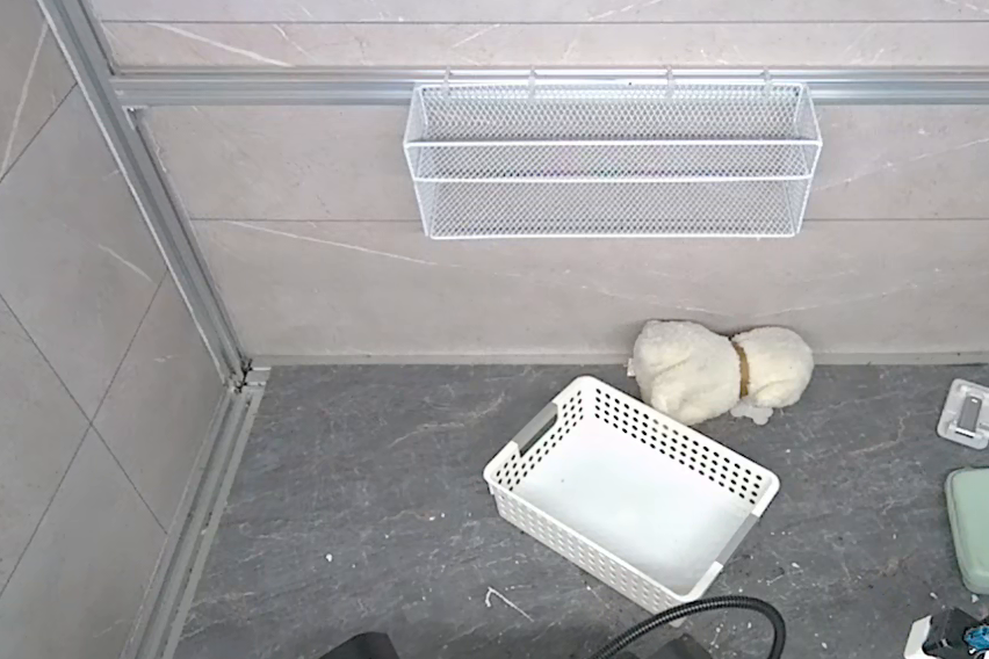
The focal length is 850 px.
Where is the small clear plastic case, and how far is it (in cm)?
(971, 406), 115.9 cm
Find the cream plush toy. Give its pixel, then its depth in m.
(693, 373), 1.088 m
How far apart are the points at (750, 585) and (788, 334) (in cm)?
35.4
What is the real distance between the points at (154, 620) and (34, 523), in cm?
22.8
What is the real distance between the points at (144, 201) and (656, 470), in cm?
71.0
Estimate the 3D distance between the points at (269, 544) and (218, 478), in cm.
15.6
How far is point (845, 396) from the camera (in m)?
1.199
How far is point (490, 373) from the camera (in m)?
1.227
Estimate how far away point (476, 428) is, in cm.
115.8
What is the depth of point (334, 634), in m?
0.970
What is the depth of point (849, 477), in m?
1.103
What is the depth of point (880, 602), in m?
0.989
